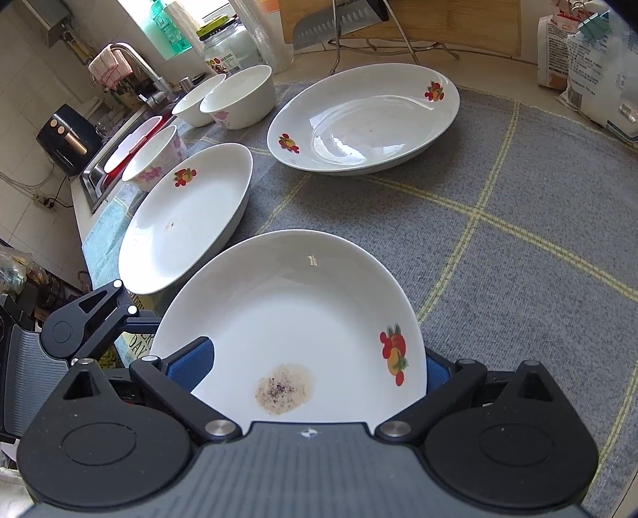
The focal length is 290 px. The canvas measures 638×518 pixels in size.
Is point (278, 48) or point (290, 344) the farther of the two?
point (278, 48)

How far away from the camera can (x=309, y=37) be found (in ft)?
1.08

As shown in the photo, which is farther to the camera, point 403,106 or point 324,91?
point 324,91

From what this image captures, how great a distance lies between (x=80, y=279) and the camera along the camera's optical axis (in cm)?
167.8

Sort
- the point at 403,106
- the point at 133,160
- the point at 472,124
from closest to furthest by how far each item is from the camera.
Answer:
1. the point at 472,124
2. the point at 403,106
3. the point at 133,160

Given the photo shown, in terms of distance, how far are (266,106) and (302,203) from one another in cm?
18.7

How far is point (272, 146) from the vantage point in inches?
9.77

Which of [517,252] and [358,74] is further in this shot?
[358,74]

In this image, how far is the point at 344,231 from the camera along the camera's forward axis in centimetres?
21.0

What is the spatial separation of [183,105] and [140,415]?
53.6 centimetres

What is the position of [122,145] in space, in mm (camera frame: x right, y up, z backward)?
(-541, 368, -679)

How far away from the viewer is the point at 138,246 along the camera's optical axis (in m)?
0.29

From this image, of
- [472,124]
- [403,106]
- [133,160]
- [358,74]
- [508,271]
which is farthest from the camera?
[133,160]

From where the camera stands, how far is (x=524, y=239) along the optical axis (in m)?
0.15

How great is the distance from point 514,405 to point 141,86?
1.30 m

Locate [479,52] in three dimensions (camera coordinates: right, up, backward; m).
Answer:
(0.231, 0.296, -0.266)

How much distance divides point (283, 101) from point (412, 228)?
0.28m

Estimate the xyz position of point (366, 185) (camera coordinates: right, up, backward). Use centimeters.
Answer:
(4.6, 6.8, -22.3)

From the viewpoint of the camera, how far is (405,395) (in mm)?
106

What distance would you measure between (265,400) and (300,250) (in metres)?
0.09

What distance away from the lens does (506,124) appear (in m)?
0.20

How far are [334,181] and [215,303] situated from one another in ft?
0.45

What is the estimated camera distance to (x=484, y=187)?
7.02 inches
